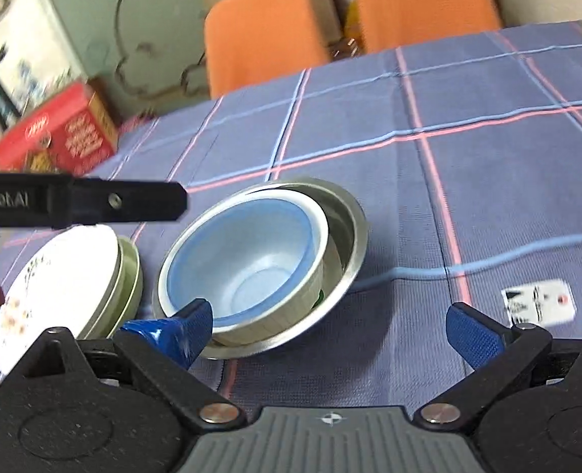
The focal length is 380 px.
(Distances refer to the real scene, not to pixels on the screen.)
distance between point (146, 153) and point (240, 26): 583 mm
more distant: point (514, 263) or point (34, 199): Point (514, 263)
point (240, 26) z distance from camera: 932 mm
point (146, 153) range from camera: 570 mm
